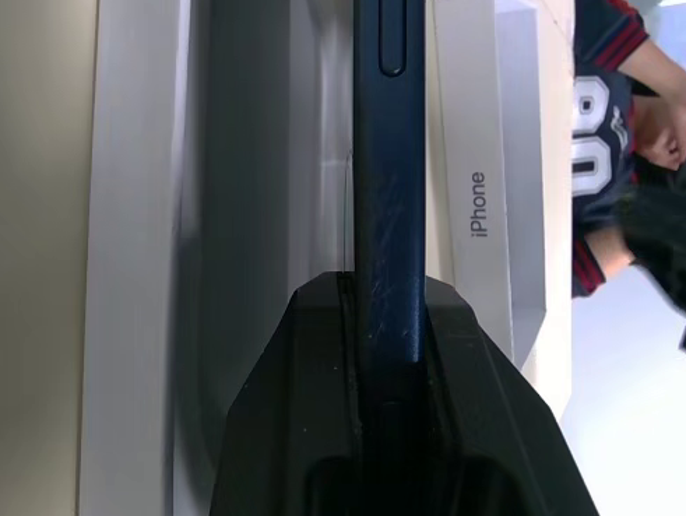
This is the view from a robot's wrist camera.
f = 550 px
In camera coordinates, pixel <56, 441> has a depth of 82 millimetres.
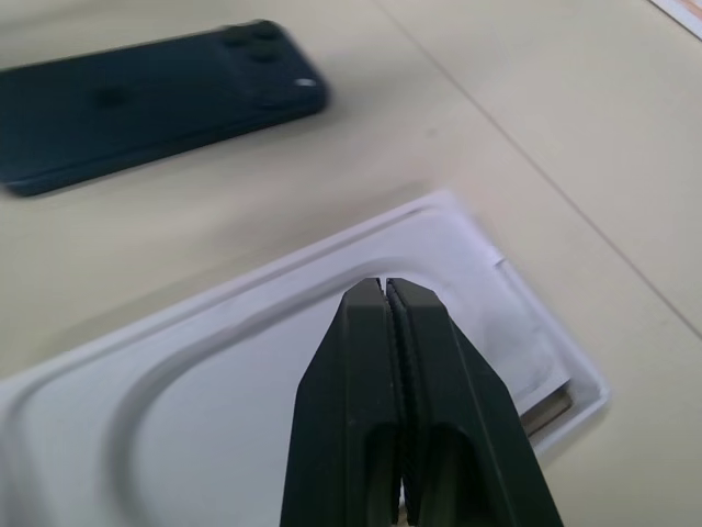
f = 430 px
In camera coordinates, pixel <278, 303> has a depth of 153 millimetres.
